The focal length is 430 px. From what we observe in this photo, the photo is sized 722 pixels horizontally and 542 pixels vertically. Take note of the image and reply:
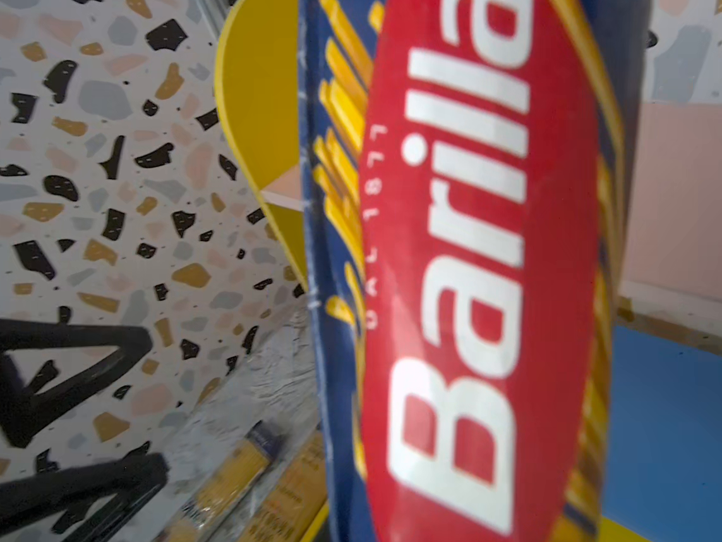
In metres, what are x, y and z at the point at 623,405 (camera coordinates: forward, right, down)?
(0.402, 0.274, 0.131)

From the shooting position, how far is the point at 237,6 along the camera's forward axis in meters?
0.355

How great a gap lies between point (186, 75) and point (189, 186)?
16.8cm

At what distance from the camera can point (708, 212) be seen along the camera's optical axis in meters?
0.199

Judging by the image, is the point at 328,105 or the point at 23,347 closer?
the point at 328,105

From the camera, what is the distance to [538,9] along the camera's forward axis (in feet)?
0.151

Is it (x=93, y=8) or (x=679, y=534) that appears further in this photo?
(x=93, y=8)

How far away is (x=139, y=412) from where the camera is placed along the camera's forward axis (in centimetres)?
82.9

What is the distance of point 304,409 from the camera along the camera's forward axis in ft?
2.412

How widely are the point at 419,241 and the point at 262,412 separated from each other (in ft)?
2.510

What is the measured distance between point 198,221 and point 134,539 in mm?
454

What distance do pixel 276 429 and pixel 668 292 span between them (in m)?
0.651

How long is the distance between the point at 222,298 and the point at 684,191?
80.8 centimetres

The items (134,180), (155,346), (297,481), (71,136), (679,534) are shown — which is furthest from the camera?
(155,346)

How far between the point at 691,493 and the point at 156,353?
803 mm

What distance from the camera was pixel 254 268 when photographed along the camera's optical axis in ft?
3.012

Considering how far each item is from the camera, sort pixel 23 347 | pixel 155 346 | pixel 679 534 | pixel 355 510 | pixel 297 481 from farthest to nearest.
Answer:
pixel 155 346 → pixel 297 481 → pixel 679 534 → pixel 23 347 → pixel 355 510

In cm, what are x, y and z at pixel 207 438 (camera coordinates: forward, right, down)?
(76.6, -23.5, 25.2)

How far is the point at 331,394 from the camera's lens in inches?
2.57

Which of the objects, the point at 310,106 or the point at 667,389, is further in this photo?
the point at 667,389

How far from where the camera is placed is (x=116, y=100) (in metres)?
0.698

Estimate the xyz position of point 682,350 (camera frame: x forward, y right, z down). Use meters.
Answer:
(0.415, 0.358, 0.084)

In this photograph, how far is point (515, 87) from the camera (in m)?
0.046
